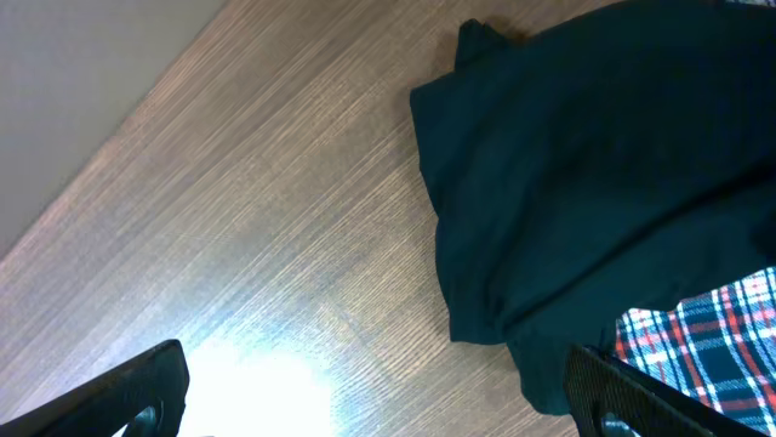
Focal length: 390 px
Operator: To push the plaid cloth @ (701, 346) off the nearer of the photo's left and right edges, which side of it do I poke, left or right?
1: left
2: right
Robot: 1
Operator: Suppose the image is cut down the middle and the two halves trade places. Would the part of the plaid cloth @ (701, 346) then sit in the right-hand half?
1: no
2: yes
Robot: 1
